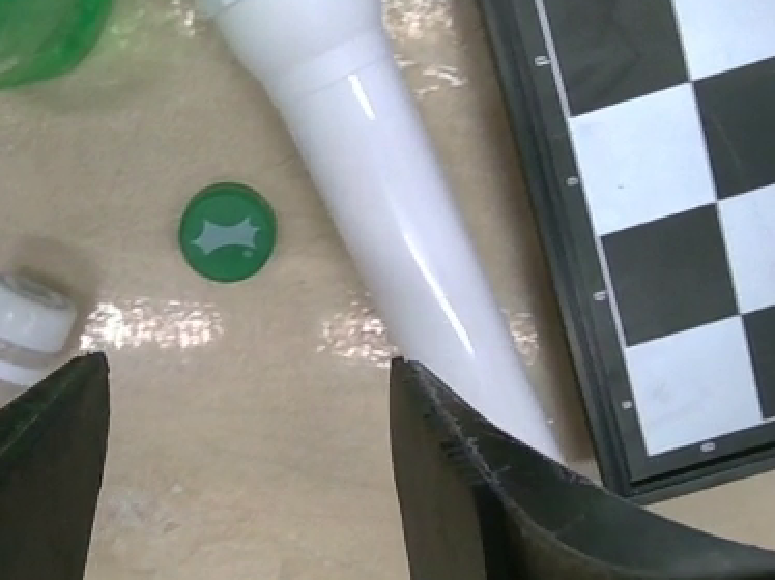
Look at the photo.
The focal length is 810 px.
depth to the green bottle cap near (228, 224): 242 millimeters.
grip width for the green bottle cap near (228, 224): 29 millimeters.
